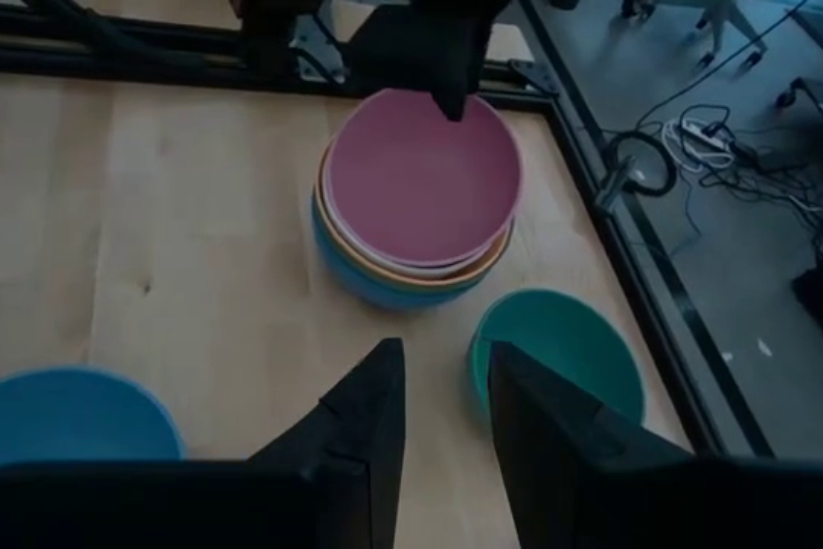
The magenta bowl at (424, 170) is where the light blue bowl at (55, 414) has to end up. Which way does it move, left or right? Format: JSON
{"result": "right"}

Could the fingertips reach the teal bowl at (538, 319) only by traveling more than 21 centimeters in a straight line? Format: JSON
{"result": true}

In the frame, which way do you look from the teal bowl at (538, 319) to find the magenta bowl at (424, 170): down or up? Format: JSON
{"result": "up"}

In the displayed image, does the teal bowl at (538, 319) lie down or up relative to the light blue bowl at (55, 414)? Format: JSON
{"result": "up"}

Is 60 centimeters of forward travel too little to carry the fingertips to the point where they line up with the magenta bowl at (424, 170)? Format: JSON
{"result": false}

